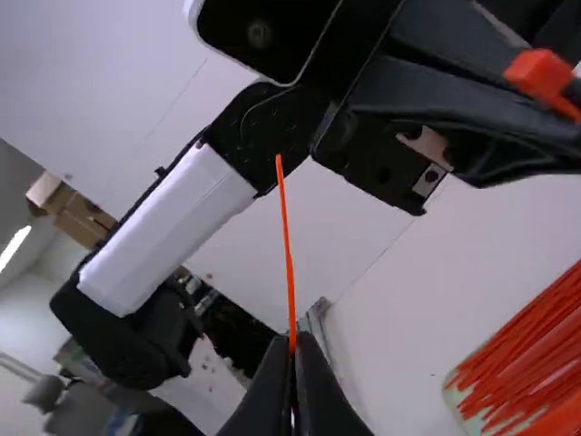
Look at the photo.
Say how far the spot at 14,276 is from the spot at 93,255. (Unit: cm) Number only.
624.7

Say which is nearer to the lens: the spot at 174,37 or the spot at 93,255.
spot at 93,255

In the actual world, the spot at 464,302 is how far from the spot at 174,37 in cm? Number only.
75.2

Work out how far the spot at 59,192 is from the camera's viewpoint. (Unit: cm) Number only.
278.2

